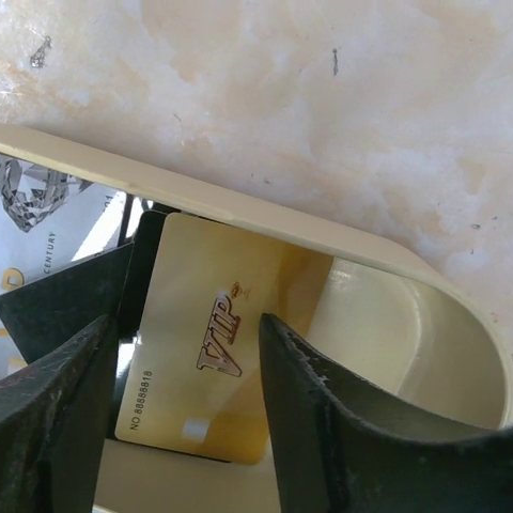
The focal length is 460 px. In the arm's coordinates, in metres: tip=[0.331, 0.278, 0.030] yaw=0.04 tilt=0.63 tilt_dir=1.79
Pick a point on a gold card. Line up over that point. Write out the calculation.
Gold card: at (232, 275)
Where the gripper would land: (187, 323)
Offset right in the picture ≈ 0.015 m
Offset up in the picture ≈ 0.016 m
Picture right, in the arm's axes = (cos(yaw), sin(yaw)) = (cos(0.04), sin(0.04)) = (0.999, 0.040)
Picture up, in the arm's axes = (-sin(yaw), cos(yaw)) = (-0.040, 0.999)
Move = offset right * picture right + offset up * picture up = 0.015 * (0.999, 0.040) + 0.016 * (-0.040, 0.999) = (0.014, 0.017) m
New position = tip + move = (0.331, 0.278) + (0.014, 0.017) = (0.345, 0.295) m
Distance to move = sqrt(0.014^2 + 0.017^2) = 0.022 m
Already lined up (within 0.02 m)? 0.022 >= 0.02, so no
